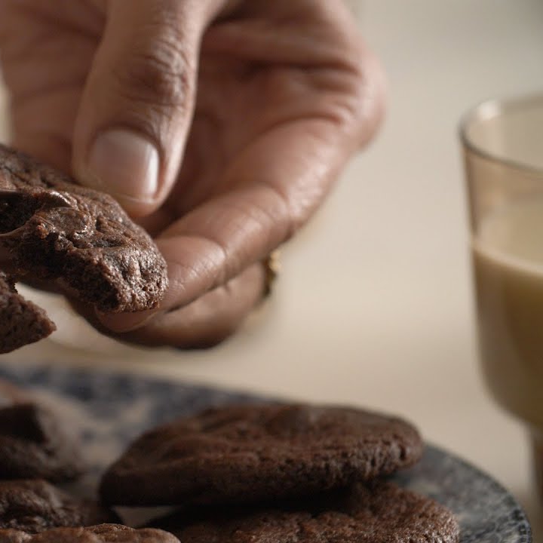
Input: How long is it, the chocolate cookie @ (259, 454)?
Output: 7.2 centimeters
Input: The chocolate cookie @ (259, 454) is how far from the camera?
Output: 33.7 centimeters
